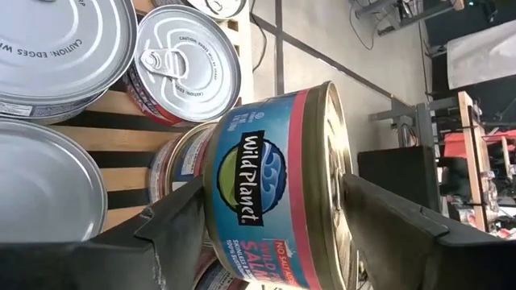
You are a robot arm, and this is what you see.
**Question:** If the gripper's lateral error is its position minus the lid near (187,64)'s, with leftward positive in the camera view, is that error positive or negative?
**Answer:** negative

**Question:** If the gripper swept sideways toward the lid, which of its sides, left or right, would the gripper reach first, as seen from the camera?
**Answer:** right

